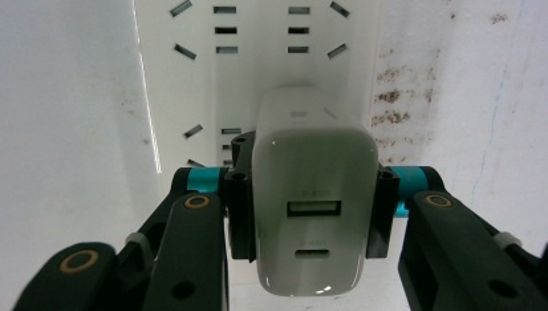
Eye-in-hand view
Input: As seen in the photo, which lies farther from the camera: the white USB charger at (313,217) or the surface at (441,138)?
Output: The surface at (441,138).
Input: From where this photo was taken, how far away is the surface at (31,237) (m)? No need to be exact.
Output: 0.15 m.
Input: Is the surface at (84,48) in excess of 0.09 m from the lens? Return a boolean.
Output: True
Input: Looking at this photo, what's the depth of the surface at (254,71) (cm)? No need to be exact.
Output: 10 cm.
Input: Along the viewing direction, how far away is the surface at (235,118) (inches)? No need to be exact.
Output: 4 in.
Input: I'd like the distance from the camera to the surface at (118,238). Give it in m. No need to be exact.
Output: 0.15 m.
